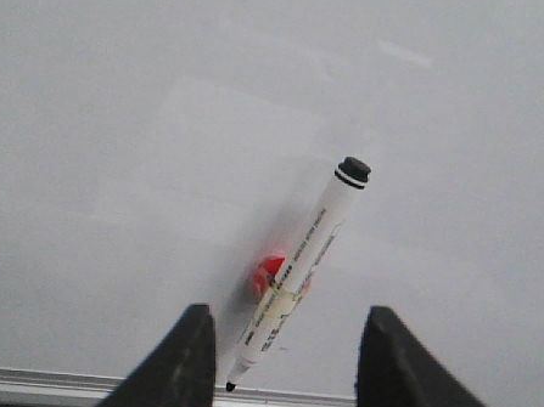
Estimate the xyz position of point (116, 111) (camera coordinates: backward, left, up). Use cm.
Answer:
(-24.3, 6.3, 3.7)

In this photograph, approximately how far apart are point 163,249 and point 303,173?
7.4cm

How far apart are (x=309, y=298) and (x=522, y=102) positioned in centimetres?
14.2

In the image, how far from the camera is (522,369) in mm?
375

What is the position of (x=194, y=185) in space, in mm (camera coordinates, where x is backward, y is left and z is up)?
(-267, 34, 8)

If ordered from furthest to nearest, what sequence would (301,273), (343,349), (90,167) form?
1. (343,349)
2. (301,273)
3. (90,167)

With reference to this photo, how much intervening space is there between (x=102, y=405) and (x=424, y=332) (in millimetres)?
288

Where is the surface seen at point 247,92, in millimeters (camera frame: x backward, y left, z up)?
(-250, 10, 46)

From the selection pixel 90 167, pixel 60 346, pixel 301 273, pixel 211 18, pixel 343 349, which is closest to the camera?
pixel 211 18

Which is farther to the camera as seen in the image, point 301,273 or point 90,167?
point 301,273

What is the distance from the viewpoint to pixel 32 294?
0.279m

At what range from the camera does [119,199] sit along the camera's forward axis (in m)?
0.263

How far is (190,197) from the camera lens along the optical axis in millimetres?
270

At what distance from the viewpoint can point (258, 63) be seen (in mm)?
244

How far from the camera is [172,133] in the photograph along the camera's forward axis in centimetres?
25.2

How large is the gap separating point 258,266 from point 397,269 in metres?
0.074

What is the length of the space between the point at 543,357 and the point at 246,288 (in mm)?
201

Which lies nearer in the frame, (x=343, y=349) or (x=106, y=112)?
(x=106, y=112)

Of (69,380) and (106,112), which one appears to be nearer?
(106,112)

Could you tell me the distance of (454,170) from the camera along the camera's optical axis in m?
0.288

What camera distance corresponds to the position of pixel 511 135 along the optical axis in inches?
11.23

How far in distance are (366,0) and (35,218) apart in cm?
16.6

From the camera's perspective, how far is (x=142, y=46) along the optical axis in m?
0.232
